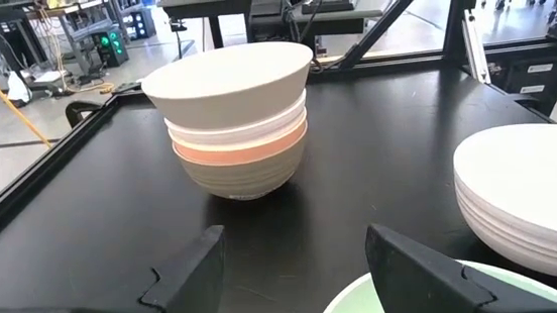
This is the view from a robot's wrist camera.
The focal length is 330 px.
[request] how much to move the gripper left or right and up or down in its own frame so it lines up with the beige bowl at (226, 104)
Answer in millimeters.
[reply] 45 millimeters to the left and 26 millimeters up
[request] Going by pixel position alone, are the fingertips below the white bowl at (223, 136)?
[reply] yes
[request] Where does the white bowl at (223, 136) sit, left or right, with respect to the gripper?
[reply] left
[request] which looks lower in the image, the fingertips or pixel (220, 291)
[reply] pixel (220, 291)
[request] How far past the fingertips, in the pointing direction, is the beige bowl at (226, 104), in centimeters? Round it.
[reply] 18 centimeters
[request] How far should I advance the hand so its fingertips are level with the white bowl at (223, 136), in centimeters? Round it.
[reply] 19 centimeters
